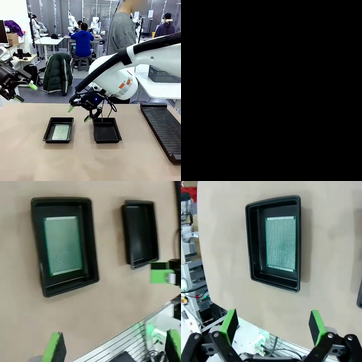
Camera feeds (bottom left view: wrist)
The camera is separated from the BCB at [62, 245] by 41.0 centimetres.
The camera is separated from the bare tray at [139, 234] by 56.6 centimetres.
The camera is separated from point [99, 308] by 51.6 centimetres.
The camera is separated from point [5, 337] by 33.8 centimetres.
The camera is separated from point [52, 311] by 41.2 centimetres.
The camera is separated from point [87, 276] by 44.9 centimetres.
